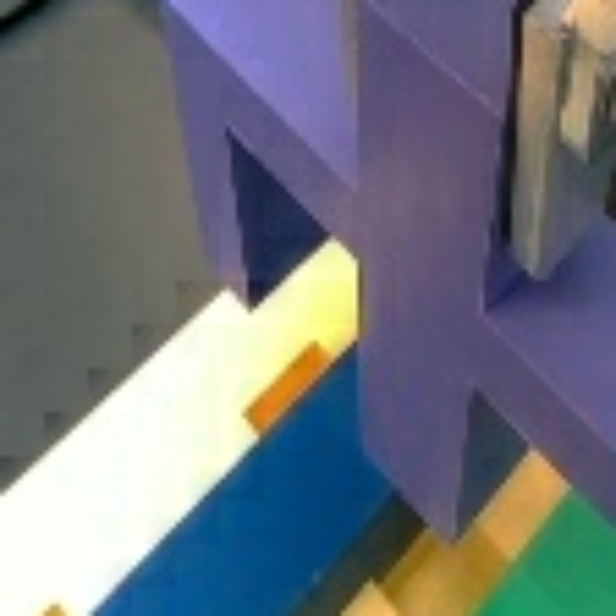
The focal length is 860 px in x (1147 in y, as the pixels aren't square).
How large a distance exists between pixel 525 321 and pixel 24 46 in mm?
391

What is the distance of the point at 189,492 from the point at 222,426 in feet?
0.067

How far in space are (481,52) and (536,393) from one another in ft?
0.150

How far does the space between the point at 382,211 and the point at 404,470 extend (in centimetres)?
6.2

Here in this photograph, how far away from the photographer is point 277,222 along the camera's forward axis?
22.9cm

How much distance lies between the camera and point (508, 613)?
220 mm

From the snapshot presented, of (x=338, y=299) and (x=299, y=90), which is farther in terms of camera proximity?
(x=338, y=299)

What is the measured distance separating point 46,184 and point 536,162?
342 mm

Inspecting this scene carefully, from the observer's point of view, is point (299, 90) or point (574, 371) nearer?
point (574, 371)

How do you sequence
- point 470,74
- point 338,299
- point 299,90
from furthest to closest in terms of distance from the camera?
point 338,299 > point 299,90 > point 470,74

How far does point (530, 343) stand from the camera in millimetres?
145

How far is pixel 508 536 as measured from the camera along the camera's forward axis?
0.259 metres

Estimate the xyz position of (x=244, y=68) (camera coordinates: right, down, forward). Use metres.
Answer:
(-0.013, -0.037, 0.182)

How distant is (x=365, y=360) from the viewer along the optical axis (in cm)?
19.4

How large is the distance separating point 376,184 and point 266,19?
48 millimetres

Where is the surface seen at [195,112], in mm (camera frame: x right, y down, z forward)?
(-26, -35, 208)

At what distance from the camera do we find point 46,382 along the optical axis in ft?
1.219

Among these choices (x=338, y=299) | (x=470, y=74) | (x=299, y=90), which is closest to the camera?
(x=470, y=74)

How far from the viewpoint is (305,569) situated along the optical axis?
233 mm

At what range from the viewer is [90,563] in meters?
0.271

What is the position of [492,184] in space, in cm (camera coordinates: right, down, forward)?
(2.9, -1.4, 13.1)

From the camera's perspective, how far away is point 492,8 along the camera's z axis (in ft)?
0.438
